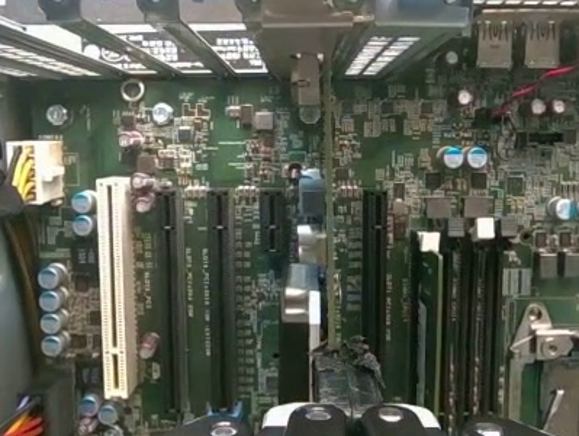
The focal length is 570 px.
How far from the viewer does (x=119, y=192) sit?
0.715 feet

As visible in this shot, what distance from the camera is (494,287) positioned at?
229mm

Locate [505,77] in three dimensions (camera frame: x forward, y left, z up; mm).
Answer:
(220, -86, 55)

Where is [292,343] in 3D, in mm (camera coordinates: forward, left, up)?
(166, -1, -36)

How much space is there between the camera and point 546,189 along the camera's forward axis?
0.227 meters

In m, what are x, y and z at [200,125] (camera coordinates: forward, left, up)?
(0.227, 0.035, 0.037)

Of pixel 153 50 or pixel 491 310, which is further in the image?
pixel 491 310

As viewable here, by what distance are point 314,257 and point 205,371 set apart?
3.66 inches

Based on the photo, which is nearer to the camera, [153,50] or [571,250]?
[153,50]

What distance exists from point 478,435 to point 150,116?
0.173 metres

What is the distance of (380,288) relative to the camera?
9.08 inches

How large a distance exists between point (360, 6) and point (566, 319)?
0.177 m

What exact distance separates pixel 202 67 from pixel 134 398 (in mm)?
138

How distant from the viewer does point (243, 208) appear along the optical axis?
231 millimetres

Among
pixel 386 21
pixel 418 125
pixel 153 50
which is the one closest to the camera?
pixel 386 21

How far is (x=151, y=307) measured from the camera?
0.776 ft

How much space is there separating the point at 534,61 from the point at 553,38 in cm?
1.1

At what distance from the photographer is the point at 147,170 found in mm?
229

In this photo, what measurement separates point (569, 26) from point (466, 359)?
13.6 centimetres

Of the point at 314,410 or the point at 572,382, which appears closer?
the point at 314,410

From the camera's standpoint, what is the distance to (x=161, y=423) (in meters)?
0.243

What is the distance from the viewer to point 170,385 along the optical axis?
235 mm

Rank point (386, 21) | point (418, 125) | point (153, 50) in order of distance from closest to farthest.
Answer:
point (386, 21) < point (153, 50) < point (418, 125)
